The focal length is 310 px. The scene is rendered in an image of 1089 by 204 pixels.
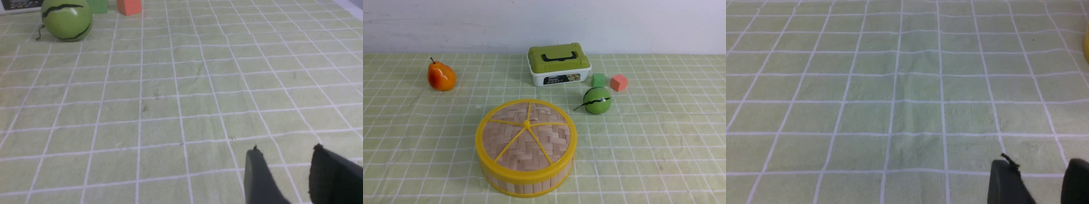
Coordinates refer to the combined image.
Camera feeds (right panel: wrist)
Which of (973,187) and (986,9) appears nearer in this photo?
(973,187)

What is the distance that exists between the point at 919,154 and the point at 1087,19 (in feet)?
0.931

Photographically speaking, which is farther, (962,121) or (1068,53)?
(1068,53)

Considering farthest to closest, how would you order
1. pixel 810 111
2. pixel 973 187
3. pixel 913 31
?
1. pixel 913 31
2. pixel 810 111
3. pixel 973 187

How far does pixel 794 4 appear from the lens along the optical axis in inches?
16.79

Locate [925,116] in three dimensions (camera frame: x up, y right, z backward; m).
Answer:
(-0.013, 0.016, -0.271)

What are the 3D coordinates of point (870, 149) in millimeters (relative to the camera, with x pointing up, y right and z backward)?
(-38, -29, -247)

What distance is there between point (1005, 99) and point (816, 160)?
0.566ft

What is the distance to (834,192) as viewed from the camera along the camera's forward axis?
221 mm

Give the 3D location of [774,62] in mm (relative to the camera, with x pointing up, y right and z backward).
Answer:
(42, -141, -335)

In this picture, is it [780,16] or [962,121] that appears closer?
[962,121]

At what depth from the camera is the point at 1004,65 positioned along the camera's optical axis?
1.040 ft

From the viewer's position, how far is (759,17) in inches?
15.86

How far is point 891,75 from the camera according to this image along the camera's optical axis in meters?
0.313

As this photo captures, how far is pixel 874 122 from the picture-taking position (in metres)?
0.268

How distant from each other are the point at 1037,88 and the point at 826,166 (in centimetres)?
20.3

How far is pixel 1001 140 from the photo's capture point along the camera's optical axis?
0.814ft

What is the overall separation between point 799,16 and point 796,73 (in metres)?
0.118

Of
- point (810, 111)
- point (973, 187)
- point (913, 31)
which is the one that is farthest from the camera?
point (913, 31)

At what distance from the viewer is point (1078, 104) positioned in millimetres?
273

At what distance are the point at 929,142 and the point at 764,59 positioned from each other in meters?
0.210

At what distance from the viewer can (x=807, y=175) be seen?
0.231m

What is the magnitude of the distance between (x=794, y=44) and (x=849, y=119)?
0.142 metres
